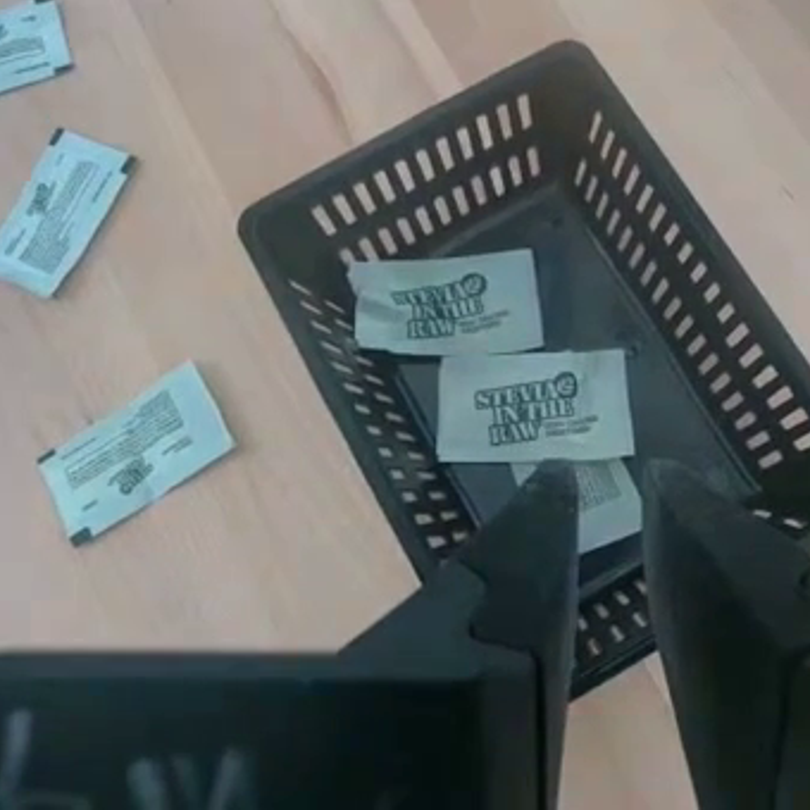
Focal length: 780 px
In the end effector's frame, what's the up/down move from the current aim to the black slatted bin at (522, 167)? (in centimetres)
up by 3.1 centimetres
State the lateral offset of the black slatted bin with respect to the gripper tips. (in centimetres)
left by 1.1 centimetres
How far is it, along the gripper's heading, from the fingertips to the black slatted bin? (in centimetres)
16.8 centimetres
